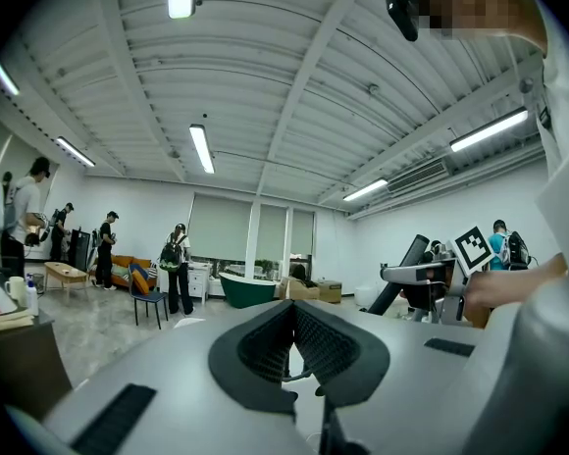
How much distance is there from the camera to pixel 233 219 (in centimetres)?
362.3

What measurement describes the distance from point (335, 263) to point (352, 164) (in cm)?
276.8

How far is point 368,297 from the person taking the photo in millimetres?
3043

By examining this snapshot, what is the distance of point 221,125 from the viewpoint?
5.638 ft

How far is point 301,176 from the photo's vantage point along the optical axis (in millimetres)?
3029

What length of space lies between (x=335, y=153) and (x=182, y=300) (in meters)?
3.46

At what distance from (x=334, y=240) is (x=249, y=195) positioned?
268.7cm

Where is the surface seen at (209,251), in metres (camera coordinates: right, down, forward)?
(-1.812, 0.576, 3.350)

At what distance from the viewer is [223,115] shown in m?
1.56

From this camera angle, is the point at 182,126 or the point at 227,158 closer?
the point at 182,126

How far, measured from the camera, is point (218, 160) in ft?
8.43

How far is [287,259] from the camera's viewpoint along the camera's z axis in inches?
147.15

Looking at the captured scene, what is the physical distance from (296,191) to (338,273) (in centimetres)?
261.9

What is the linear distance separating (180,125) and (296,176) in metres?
2.29

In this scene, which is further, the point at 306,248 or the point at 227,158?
the point at 306,248

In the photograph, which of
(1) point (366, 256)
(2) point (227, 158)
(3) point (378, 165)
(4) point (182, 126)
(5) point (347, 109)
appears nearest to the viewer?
(5) point (347, 109)

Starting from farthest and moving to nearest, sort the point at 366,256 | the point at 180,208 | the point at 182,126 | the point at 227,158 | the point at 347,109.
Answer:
the point at 366,256, the point at 180,208, the point at 227,158, the point at 182,126, the point at 347,109

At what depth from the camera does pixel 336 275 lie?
13.244 feet

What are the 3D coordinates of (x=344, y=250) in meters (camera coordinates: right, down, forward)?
(1.816, 0.697, 4.231)

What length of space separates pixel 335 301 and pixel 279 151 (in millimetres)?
3517

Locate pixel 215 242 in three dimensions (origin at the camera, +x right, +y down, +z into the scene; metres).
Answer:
(-1.681, 0.366, 3.418)

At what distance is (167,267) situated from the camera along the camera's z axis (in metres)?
1.85
